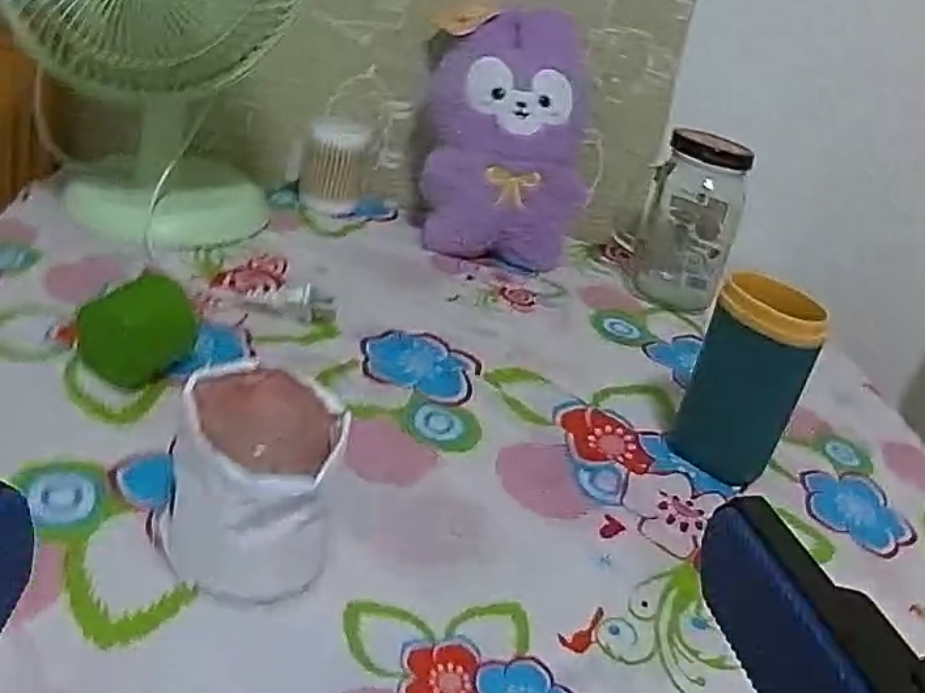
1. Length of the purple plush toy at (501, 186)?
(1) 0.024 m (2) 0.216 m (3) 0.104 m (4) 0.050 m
(2) 0.216 m
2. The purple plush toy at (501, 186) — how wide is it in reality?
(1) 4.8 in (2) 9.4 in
(1) 4.8 in
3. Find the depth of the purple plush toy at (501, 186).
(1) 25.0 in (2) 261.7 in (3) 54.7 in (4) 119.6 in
(1) 25.0 in
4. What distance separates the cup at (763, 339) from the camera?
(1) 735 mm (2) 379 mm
(2) 379 mm
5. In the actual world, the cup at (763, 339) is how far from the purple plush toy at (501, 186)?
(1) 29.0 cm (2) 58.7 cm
(1) 29.0 cm
